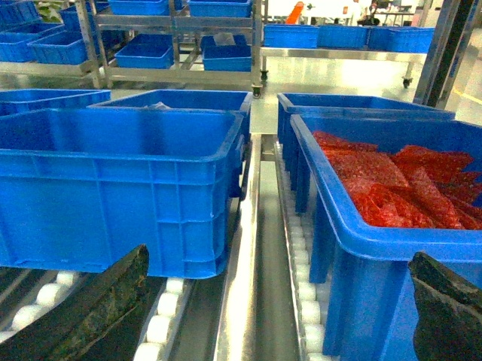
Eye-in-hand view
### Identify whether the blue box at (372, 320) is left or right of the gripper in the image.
Right

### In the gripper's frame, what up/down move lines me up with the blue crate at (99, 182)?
93 mm down

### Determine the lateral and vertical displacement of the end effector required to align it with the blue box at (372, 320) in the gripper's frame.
88 mm right / 135 mm down

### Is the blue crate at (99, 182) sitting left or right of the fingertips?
Left

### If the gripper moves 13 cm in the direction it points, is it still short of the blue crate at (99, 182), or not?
Yes

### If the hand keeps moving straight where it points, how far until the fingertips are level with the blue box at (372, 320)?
74 mm

